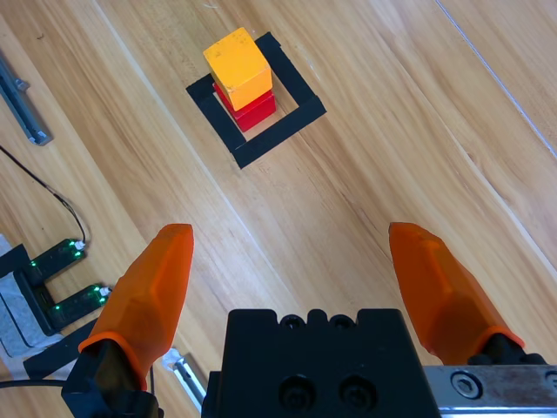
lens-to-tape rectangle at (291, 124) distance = 13.3 in.
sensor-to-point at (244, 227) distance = 13.2 in.
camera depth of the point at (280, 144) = 13.3 in.
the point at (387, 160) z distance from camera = 13.0 in.
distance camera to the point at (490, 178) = 12.8 in.
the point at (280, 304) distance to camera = 13.0 in.
